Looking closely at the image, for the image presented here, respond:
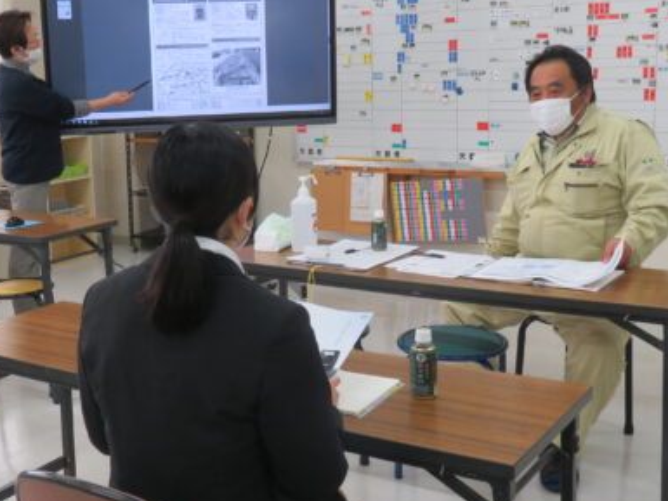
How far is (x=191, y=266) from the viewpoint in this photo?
1.35 meters

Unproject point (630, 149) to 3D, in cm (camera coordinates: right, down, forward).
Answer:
(90, -31, 307)

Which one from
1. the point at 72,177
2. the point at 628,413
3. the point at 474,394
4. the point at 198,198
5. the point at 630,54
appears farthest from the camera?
the point at 72,177

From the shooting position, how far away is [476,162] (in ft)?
18.3

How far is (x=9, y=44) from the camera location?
13.4 feet

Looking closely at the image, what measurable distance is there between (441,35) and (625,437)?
2.81 m

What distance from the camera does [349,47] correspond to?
5.84 metres

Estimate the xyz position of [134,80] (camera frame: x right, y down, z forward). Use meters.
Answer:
(-0.79, -0.68, 3.81)

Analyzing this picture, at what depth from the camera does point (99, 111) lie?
3841 mm

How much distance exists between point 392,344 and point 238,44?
1.60 m

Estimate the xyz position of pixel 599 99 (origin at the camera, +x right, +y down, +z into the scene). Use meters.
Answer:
(1.39, -0.80, 5.25)

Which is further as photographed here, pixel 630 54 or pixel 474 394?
pixel 630 54

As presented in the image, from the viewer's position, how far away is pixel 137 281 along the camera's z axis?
1.44 metres

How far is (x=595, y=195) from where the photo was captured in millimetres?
3121

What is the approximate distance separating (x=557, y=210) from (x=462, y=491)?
5.31ft

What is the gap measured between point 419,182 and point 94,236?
2.64 meters

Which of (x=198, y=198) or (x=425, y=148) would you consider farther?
(x=425, y=148)

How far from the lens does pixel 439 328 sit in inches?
122

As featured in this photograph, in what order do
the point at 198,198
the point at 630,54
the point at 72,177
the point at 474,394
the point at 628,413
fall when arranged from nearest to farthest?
the point at 198,198, the point at 474,394, the point at 628,413, the point at 630,54, the point at 72,177

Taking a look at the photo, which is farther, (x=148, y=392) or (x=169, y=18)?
(x=169, y=18)

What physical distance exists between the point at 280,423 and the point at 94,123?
9.03 ft

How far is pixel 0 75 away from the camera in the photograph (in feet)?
13.3

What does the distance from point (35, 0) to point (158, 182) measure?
5226 millimetres
